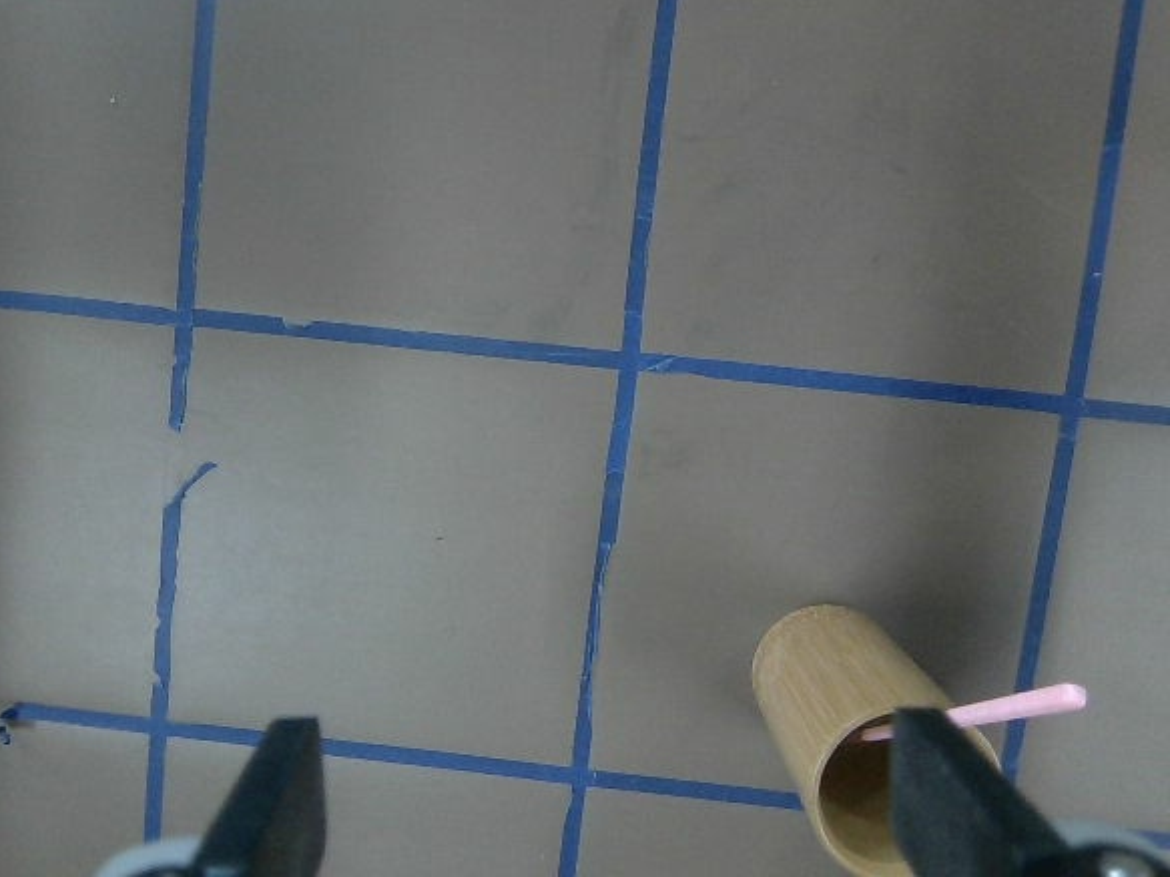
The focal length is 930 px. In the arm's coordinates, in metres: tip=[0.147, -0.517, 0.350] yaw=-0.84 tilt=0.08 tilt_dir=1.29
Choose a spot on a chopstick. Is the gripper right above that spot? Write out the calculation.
Chopstick: pixel (1008, 705)
Where the gripper would land: (583, 472)
Offset right in the picture ≈ 0.148 m
Offset up in the picture ≈ -0.061 m
Picture right, in the arm's axes = (cos(yaw), sin(yaw)) = (cos(-0.84), sin(-0.84)) = (0.667, -0.745)
Picture up, in the arm's axes = (-sin(yaw), cos(yaw)) = (0.745, 0.667)
Move = offset right · picture right + offset up · picture up = 0.148 · (0.667, -0.745) + (-0.061) · (0.745, 0.667) = (0.053, -0.151) m
New position = tip + move = (0.147, -0.517) + (0.053, -0.151) = (0.200, -0.668) m
Distance to move = √(0.053² + (-0.151)²) = 0.160 m
Lined up (within 0.02 m)? 0.160 ≥ 0.02, so no
